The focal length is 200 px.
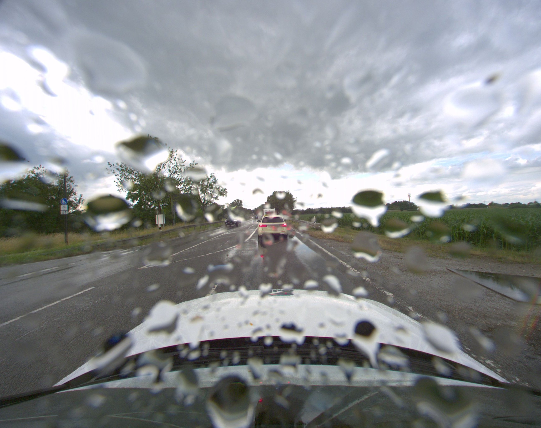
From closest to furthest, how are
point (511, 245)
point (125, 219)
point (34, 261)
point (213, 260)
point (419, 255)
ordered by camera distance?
point (213, 260)
point (419, 255)
point (34, 261)
point (511, 245)
point (125, 219)

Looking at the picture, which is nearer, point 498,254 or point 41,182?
point 498,254

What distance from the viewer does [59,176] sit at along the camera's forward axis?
30.7 meters

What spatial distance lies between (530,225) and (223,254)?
13.2m

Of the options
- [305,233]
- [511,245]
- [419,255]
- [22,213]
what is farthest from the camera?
[22,213]

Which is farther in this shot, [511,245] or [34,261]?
[511,245]

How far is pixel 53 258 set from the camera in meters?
8.99

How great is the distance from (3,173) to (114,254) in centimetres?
2963

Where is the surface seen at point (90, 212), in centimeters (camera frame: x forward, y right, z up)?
(3308, -2995, 3)

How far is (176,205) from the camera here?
98.4 feet

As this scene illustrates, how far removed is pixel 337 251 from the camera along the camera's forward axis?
8.03 m

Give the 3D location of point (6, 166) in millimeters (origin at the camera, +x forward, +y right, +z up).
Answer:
(25283, -33405, 5747)

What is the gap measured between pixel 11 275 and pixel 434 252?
598 inches

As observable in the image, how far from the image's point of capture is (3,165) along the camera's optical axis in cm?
2452

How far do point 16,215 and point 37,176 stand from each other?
7.79 meters

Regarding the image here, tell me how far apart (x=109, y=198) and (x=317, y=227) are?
3997cm

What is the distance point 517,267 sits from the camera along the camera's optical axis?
6552mm

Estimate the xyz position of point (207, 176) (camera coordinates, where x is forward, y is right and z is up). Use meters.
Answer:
(44.60, -14.65, 7.85)

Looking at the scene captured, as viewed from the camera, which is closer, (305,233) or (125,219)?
(305,233)

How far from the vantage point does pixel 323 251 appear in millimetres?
7927

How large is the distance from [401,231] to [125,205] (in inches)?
1786

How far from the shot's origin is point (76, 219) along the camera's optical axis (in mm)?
32329

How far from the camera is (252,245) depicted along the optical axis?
994cm
